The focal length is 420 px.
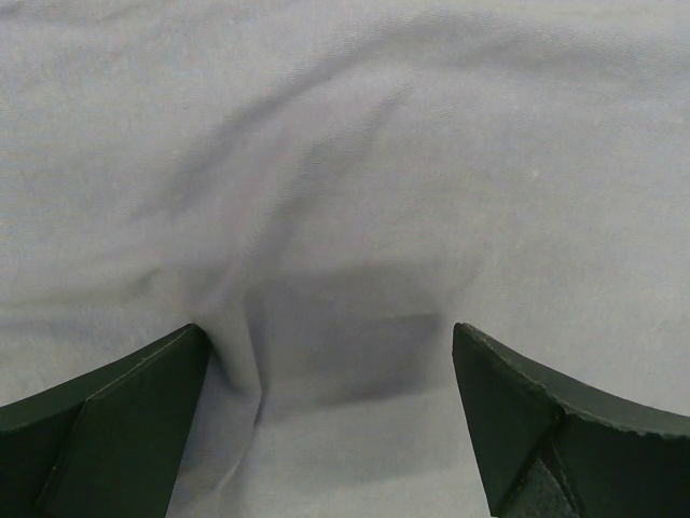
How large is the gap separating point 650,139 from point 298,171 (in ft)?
0.460

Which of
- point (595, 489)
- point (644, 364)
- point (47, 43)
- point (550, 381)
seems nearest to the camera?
point (595, 489)

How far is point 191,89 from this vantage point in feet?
0.453

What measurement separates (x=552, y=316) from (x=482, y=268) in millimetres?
38

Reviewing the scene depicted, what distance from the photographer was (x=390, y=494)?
0.174 metres

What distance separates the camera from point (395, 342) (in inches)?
6.43

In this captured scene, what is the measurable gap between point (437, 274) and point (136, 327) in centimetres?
11.1

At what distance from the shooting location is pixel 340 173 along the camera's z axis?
15.0 cm

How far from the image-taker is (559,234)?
0.167 m

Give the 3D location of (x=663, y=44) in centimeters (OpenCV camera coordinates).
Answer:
(12.0, -8.4, 16.0)

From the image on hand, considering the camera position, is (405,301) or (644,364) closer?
(405,301)

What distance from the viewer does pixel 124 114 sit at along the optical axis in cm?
13.6

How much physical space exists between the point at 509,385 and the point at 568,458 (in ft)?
0.085

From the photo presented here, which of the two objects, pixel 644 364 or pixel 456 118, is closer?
pixel 456 118

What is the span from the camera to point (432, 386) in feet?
0.555

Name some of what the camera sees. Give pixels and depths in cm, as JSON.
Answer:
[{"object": "cloth", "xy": [345, 194], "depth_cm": 15.1}]

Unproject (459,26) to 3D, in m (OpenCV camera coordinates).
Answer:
(0.038, -0.084, 0.147)

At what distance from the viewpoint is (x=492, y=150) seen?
0.157m
